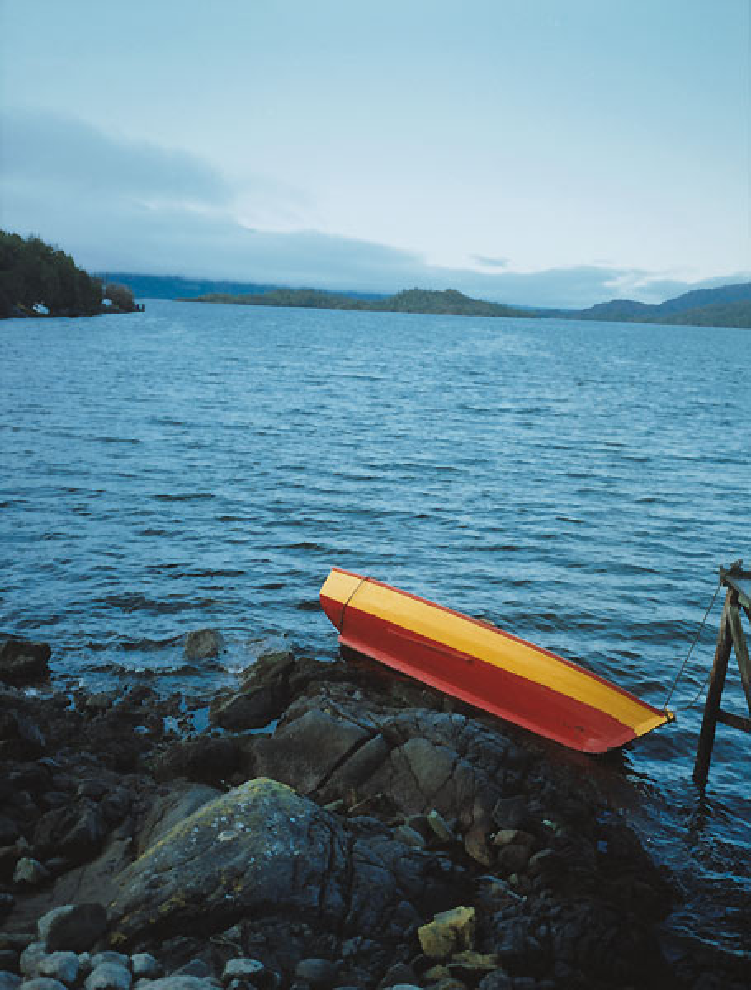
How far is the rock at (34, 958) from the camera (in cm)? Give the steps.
Opposite edges: (39, 942), (24, 977)
Real span: about 29.5 cm
Span in the image = sqrt((39 - 24)^2 + (977 - 942)^2) = 38 px
Focal length: about 760 px
Depth = focal length * real span / span in the image = 760 * 29.5 / 38 = 590.0 cm
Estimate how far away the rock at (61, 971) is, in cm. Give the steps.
Opposite edges: (37, 969), (80, 969)
Real span: about 32.0 cm
Span in the image = 80 - 37 = 43 px
Depth = focal length * real span / span in the image = 760 * 32.0 / 43 = 565.6 cm
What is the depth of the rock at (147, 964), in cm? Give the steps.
Opposite edges: (130, 966), (160, 966)
Real span: about 23.3 cm
Span in the image = 160 - 130 = 30 px
Depth = focal length * real span / span in the image = 760 * 23.3 / 30 = 590.3 cm
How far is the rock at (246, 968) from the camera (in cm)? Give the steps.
Opposite edges: (222, 970), (265, 969)
Real span: about 32.9 cm
Span in the image = sqrt((265 - 222)^2 + (970 - 969)^2) = 43 px
Depth = focal length * real span / span in the image = 760 * 32.9 / 43 = 581.5 cm
